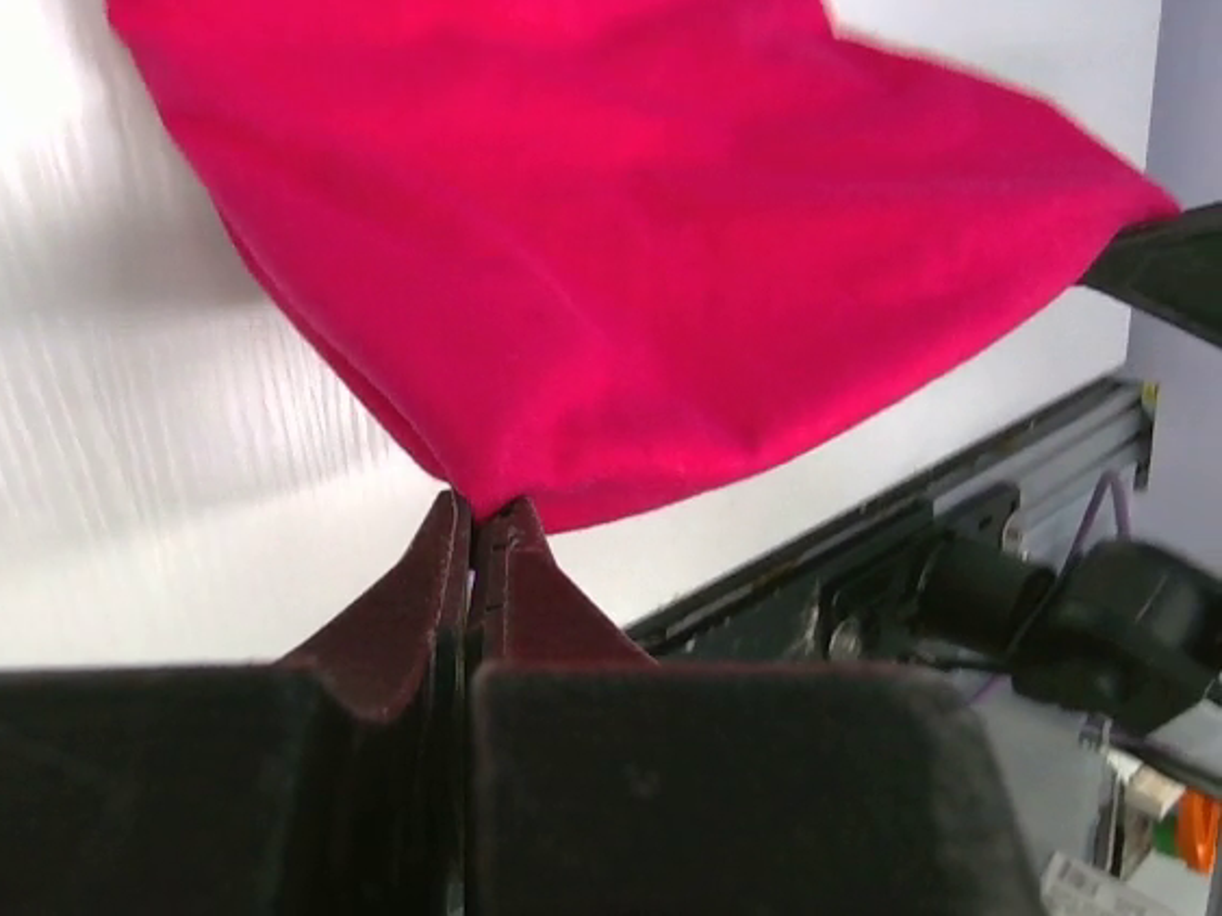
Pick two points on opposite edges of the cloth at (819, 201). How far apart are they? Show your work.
Actual size ≈ 25.6 cm
Endpoints: (215, 201), (1168, 201)
Size in the image = 1168 − 215 = 953 px
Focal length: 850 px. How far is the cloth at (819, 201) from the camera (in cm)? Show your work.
Depth = focal length × actual size ÷ size in the image = 850 × 25.6 ÷ 953 = 22.8 cm
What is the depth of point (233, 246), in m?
0.246
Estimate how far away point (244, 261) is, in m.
0.235
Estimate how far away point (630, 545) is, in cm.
36.6
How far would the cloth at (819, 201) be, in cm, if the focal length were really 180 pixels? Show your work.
Depth = focal length × actual size ÷ size in the image = 180 × 25.6 ÷ 953 = 4.8 cm
